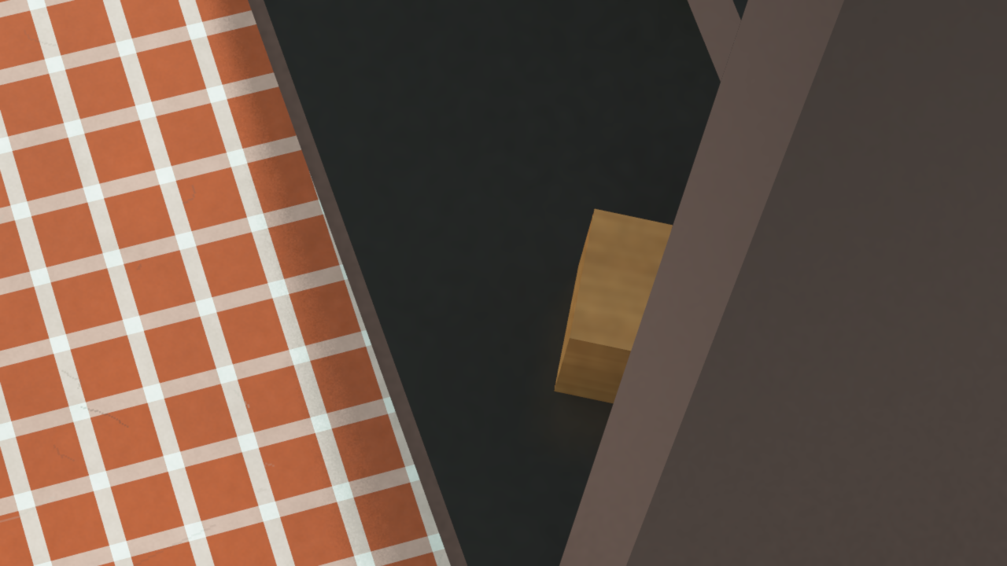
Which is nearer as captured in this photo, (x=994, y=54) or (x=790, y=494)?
(x=994, y=54)

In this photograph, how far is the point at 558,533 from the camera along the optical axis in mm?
769

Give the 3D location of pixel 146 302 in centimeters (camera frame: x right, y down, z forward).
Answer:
(-7.9, 0.4, 80.0)

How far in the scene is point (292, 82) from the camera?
0.806 metres

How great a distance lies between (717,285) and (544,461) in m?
0.260

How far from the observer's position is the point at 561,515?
0.771 m

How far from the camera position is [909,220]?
510mm

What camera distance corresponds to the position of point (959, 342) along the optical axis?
570 mm

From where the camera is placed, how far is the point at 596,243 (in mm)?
763

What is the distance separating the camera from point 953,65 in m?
0.463

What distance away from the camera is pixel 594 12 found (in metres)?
0.819

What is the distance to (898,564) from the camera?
684 mm

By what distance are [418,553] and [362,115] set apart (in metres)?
0.099

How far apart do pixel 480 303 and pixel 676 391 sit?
0.234m

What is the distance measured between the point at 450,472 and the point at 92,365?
0.084 m

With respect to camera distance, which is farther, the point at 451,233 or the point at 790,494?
the point at 451,233

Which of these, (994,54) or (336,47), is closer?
(994,54)

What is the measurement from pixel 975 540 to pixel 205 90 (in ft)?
0.743

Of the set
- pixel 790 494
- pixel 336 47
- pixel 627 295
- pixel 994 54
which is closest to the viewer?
pixel 994 54

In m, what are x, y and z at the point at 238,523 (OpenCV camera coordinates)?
(-0.057, 0.052, 0.782)

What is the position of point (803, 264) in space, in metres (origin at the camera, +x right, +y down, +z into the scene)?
(0.042, -0.003, 0.512)

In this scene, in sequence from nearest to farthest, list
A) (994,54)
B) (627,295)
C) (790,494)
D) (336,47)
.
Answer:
1. (994,54)
2. (790,494)
3. (627,295)
4. (336,47)

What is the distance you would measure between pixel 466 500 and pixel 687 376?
0.745 feet
